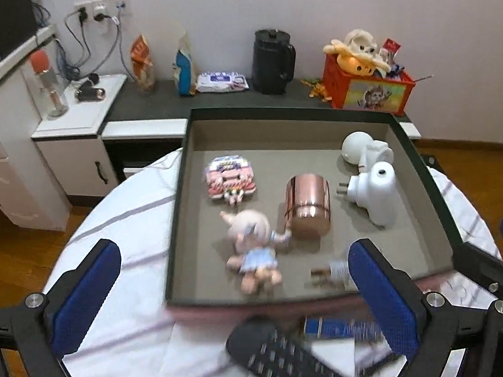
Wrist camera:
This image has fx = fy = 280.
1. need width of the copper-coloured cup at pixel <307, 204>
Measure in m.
0.044 m
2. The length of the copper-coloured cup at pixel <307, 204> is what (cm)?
6.7 cm
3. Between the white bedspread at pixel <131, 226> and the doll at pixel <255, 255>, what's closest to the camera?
the doll
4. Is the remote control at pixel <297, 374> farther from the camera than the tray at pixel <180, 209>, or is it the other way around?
the tray
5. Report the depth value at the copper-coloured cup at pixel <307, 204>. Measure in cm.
25.1 cm
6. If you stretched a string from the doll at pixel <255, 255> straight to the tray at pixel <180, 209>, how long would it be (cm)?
8.0 cm
